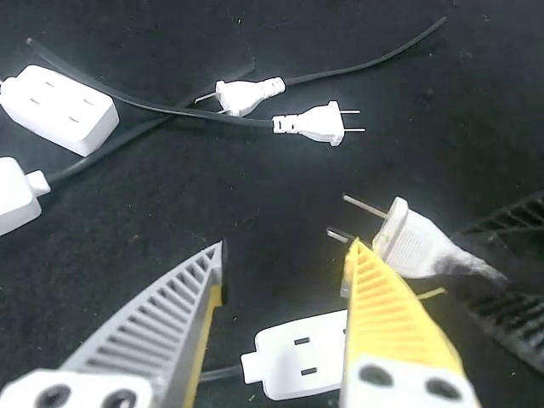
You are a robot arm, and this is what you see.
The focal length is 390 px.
### distance from the surface at (x=478, y=314) to the surface at (x=283, y=371)?
a) 6.3 inches
b) 3.3 inches
b)

### Determine the additional camera distance of the surface at (x=373, y=155) over the surface at (x=478, y=314).
a) 4.9 inches
b) 2.3 inches
c) 10.5 inches
d) 1.1 inches
a)

### Which of the surface at (x=357, y=104) or the surface at (x=283, y=371) is the shorter distance from the camera?
a) the surface at (x=283, y=371)
b) the surface at (x=357, y=104)
a)

### For the surface at (x=535, y=342) and the surface at (x=80, y=276), which is farther from the camera?
a) the surface at (x=80, y=276)
b) the surface at (x=535, y=342)
a)

### Estimate how far the surface at (x=357, y=104) lies from the surface at (x=535, y=342) in the physical scene.
a) 12.4 inches
b) 3.9 inches
c) 6.9 inches
c)

### I'd like the distance from the camera to the surface at (x=458, y=340).
a) 7.2 inches
b) 11.6 inches
a)

